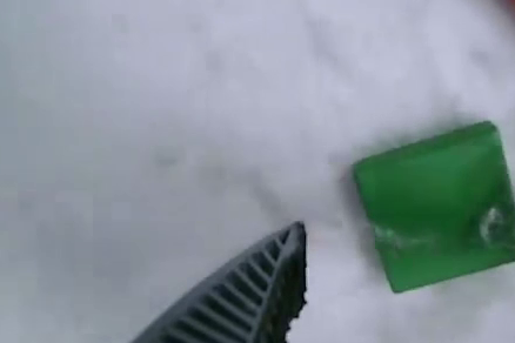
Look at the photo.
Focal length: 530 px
From this photo, how wide is the green square? [centimetres] Answer: Around 3.5 centimeters
Depth to the green square, please. [centimetres] Answer: Around 13.1 centimeters
